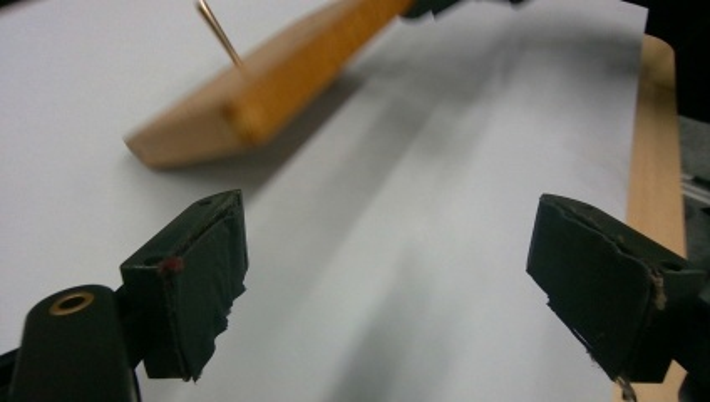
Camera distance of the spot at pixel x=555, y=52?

It's roughly 33.4 cm from the lens.

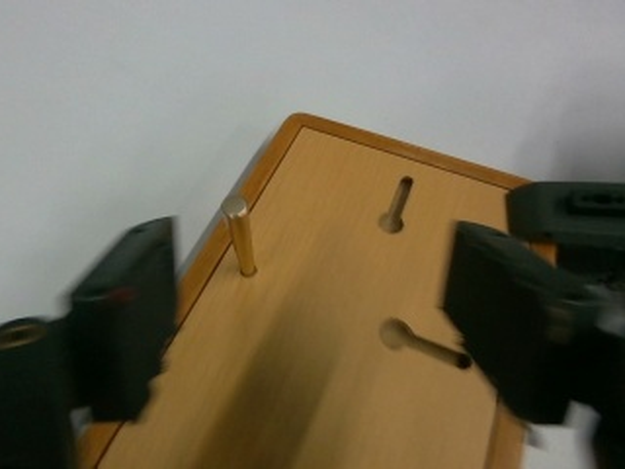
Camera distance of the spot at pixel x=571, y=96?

It's roughly 28.0 cm from the lens.

